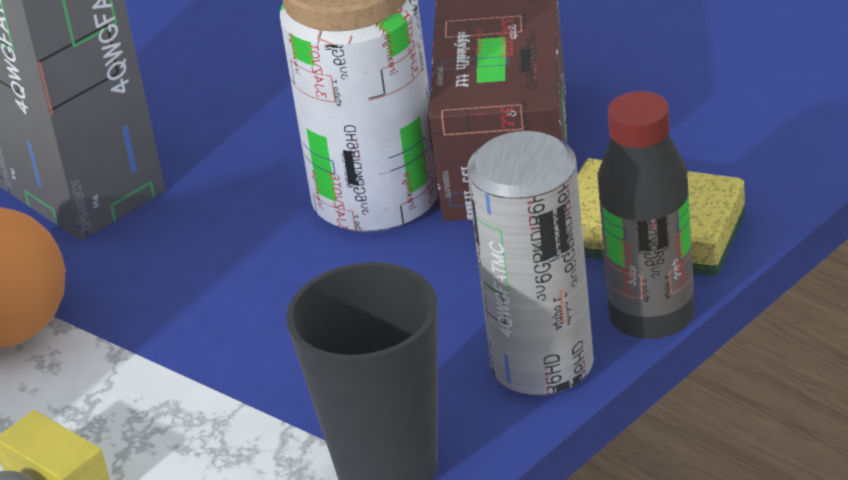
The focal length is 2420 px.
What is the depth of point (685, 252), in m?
1.236
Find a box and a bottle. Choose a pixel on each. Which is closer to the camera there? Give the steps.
Box: pixel (491, 84), depth ≈ 133.4 cm
Bottle: pixel (645, 221), depth ≈ 121.2 cm
Depths: 121.2 < 133.4
Closer to the camera: bottle
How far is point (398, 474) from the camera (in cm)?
117.0
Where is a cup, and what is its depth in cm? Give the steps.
Pixel: (376, 388)
Opposite edges: (302, 371), (436, 371)
Apparent size = 436 - 302 = 134 px
True size ≈ 6.4 cm
Distance from the camera = focal length × true size / apparent size = 2420 × 6.4 / 134 = 115.6 cm
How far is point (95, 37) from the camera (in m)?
1.328
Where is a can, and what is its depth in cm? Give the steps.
Pixel: (531, 262)
Opposite edges: (517, 132), (549, 395)
Apparent size = √((549 - 517)² + (395 - 132)²) = 265 px
True size ≈ 13.9 cm
Distance from the camera = focal length × true size / apparent size = 2420 × 13.9 / 265 = 126.9 cm
